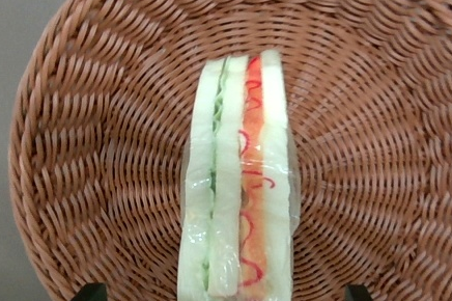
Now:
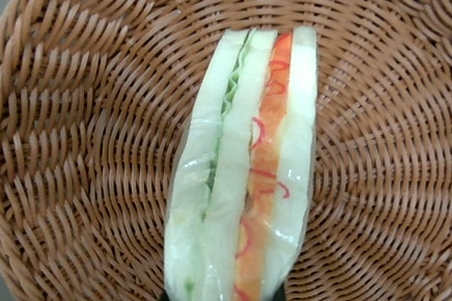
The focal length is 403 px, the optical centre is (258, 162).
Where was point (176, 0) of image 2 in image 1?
[161, 41]
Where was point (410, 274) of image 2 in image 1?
[390, 244]
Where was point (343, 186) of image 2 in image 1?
[320, 175]
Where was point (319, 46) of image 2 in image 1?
[283, 63]
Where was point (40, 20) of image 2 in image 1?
[55, 73]
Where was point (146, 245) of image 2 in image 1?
[161, 249]
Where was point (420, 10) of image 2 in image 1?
[361, 22]
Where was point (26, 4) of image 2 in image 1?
[43, 63]
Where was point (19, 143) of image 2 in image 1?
[47, 175]
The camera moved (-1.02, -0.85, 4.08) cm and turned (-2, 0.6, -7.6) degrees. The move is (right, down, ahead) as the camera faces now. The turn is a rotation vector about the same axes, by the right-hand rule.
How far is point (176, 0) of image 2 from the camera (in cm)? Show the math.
Match in image 1: (161, 41)
Lens distortion: small
Corrected for the turn = (161, 41) rotated by (2, -0.6, 7.6) degrees = (173, 13)
Disparity in y = 13 - 0 = 13 px
Pixels from centre = 13 - 162 = -149 px
Depth = (focal length · move down - pixels from centre · move ahead) / disparity = (403 · (-0.85) - (-149) · 4.08) / 13 = (-342.55 - (-607.92)) / 13 = 265.37 / 13 = 20.4 cm
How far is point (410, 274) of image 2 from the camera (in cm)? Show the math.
Match in image 1: (390, 244)
Lens distortion: small
Corrected for the turn = (390, 244) rotated by (2, -0.6, 7.6) degrees = (373, 245)
Disparity in x = 373 - 410 = -37 px
Pixels from centre = 373 - 258 = 115 px
Depth = (focal length · move right - pixels from centre · move ahead) / disparity = (403 · (-1.02) - 115 · 4.08) / (-37) = (-411.06 - 469.2) / (-37) = -880.26 / (-37) = 23.8 cm
